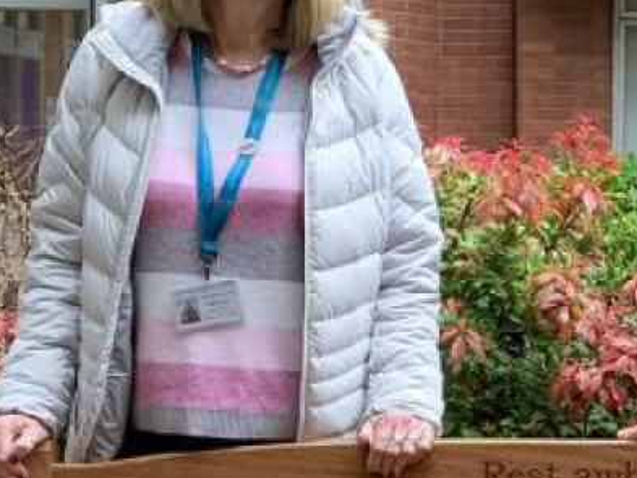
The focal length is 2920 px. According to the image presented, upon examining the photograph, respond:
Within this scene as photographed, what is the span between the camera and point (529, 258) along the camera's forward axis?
204 inches

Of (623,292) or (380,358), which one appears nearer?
(380,358)

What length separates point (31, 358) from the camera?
3.80m

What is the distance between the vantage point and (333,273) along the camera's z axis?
12.1 ft

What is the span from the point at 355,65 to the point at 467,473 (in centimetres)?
54

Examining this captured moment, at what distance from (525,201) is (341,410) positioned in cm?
163

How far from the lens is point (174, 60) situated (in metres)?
3.74

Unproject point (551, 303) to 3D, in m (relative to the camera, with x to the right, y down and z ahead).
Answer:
(0.39, 0.11, 4.91)

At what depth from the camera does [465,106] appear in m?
17.9

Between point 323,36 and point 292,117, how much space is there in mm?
109

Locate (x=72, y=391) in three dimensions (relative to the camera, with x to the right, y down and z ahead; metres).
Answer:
(-0.32, 0.20, 3.85)

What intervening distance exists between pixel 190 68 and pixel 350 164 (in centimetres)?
24

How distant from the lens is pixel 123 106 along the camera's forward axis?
372 cm

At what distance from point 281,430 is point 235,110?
0.42 m

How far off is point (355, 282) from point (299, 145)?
187 mm

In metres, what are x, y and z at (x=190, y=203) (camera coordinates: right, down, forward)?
(-0.16, -0.04, 3.72)

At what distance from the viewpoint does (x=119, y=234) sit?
3719 mm

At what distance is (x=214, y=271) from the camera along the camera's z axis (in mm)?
3748

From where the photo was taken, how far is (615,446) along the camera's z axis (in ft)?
12.1

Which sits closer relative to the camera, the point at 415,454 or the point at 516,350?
the point at 415,454

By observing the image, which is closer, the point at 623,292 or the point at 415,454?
the point at 415,454
